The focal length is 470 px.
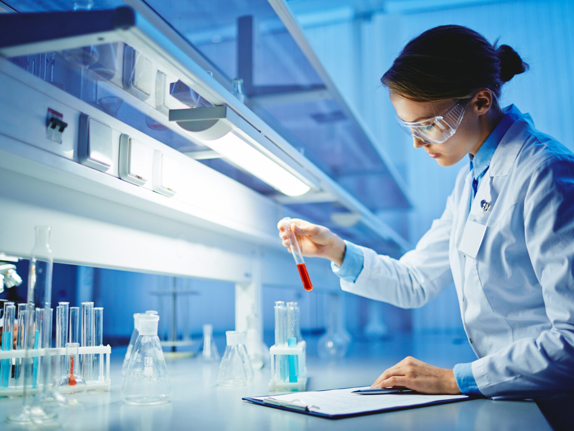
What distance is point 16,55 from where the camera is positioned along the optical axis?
2.54ft

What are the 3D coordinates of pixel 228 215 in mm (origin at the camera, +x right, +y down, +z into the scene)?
(-206, 1, 1647)

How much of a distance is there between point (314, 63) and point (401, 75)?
0.37 metres

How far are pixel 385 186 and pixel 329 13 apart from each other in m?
2.14

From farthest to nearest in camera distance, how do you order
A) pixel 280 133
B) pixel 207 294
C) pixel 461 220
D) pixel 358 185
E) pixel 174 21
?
pixel 207 294, pixel 358 185, pixel 280 133, pixel 461 220, pixel 174 21

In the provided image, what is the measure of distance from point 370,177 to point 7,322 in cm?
223

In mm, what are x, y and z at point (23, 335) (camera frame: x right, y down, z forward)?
(-591, 269, 1051)

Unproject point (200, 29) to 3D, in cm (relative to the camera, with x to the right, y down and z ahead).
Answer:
(-23, -50, 126)

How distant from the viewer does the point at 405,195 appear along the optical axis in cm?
363

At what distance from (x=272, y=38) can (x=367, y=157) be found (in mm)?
1202

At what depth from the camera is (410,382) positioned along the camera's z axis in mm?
1048

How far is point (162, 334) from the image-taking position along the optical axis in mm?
3189

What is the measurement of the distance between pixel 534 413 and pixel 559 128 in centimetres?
378

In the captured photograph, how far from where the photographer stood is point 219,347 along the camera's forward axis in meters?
2.67

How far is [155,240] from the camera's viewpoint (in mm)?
1432

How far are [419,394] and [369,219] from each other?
1446mm

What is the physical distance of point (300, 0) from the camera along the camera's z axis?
401cm

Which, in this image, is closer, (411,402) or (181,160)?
(411,402)

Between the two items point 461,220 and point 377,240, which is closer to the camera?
point 461,220

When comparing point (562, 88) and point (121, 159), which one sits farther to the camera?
point (562, 88)

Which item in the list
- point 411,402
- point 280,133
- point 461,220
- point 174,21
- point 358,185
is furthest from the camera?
point 358,185

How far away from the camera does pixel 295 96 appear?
174 centimetres

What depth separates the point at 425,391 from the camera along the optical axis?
104cm
